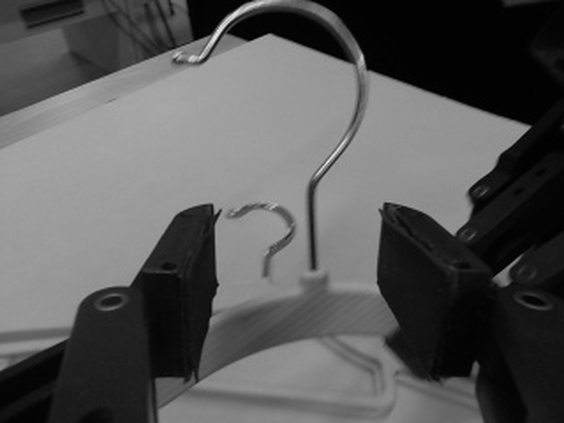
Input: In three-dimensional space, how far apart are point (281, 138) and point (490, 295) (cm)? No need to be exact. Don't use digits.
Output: Thirty-three centimetres
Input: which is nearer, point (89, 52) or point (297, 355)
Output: Point (297, 355)
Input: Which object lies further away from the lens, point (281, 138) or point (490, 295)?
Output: Point (281, 138)
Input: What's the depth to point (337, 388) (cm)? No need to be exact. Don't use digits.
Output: Twenty-two centimetres
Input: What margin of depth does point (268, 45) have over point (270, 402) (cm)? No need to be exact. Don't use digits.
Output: Thirty-three centimetres
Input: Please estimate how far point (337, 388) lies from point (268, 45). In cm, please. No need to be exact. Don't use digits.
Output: Forty-seven centimetres
